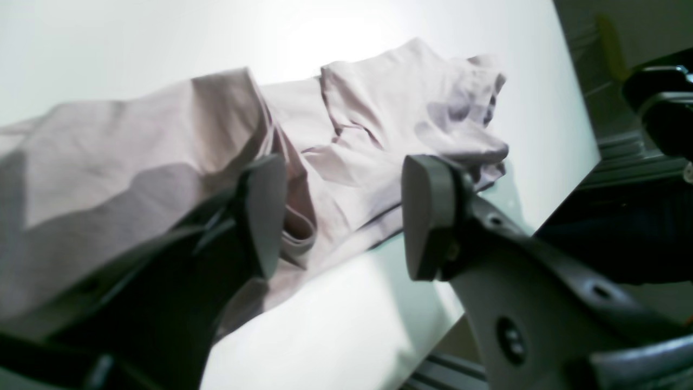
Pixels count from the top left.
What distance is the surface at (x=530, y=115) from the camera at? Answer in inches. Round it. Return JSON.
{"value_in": 20}
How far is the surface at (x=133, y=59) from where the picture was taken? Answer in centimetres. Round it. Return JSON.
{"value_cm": 17}
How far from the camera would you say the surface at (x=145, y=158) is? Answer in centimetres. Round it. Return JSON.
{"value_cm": 16}
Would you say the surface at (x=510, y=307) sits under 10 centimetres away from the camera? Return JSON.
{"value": true}
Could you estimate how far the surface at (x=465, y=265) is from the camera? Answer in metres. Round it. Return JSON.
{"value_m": 0.08}
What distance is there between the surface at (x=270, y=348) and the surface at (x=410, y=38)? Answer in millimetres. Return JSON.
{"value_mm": 321}
